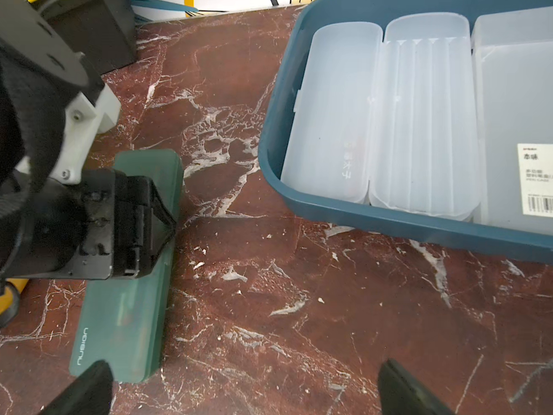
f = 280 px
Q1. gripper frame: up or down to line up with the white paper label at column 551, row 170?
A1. Up

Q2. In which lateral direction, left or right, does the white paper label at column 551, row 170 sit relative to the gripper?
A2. Right

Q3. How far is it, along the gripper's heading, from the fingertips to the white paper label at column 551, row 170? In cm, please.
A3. About 12.7 cm

